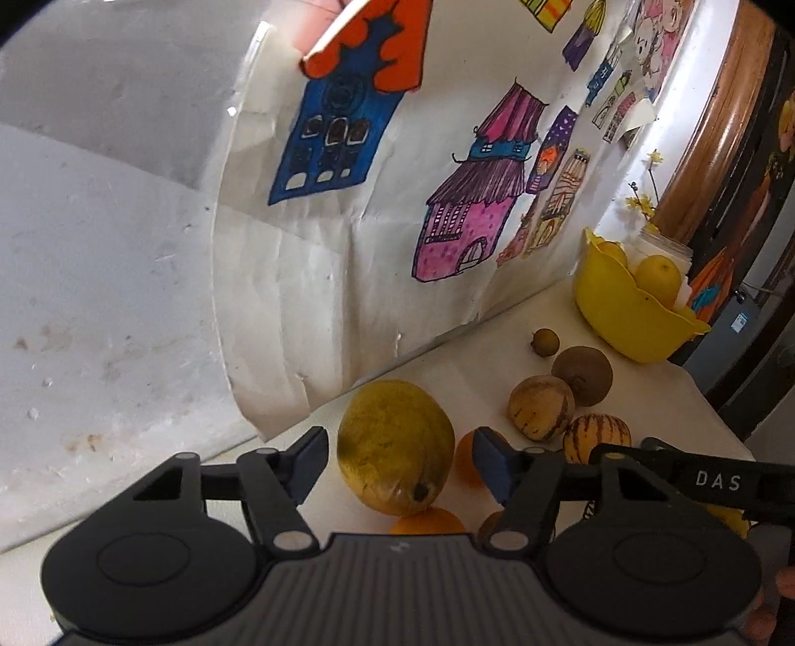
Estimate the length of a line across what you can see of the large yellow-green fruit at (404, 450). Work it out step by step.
Physical size ≈ 5.0 cm
Edges: (338, 428), (452, 466)
Apparent size = √((452 - 338)² + (466 - 428)²) = 120 px
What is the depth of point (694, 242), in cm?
59.0
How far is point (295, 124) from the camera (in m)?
0.09
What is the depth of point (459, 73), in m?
0.10
